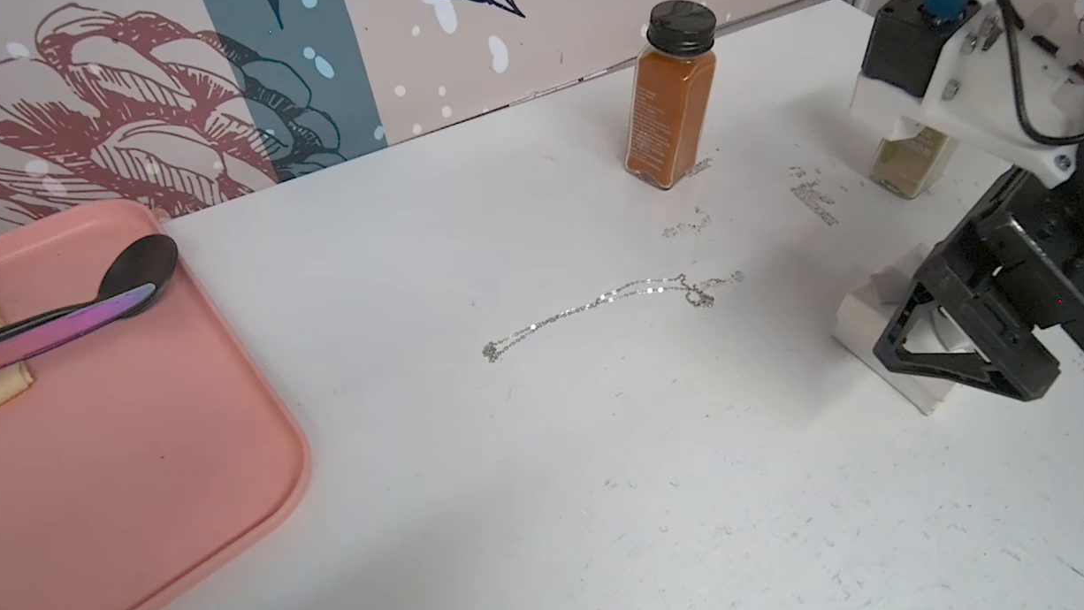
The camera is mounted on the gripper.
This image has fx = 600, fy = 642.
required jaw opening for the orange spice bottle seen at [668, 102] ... 0.05 m
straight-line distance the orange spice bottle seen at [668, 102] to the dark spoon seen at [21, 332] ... 0.39 m
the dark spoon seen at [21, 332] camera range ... 0.32 m
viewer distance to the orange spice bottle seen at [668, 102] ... 0.39 m
